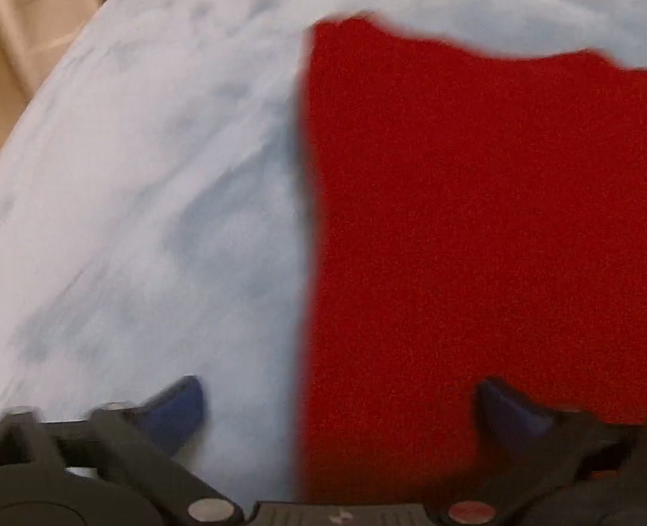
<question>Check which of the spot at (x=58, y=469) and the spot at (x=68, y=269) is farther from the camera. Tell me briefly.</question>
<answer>The spot at (x=68, y=269).</answer>
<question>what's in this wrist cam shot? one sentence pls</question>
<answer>A red cloth lies on a mottled white and grey-blue surface, with the gripper's two dark fingers with blue tips at the bottom edge.</answer>
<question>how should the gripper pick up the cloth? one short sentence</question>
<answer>Pinch a bit of the fabric at an edge or corner and lift slowly.</answer>
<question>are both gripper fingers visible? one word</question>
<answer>Yes</answer>
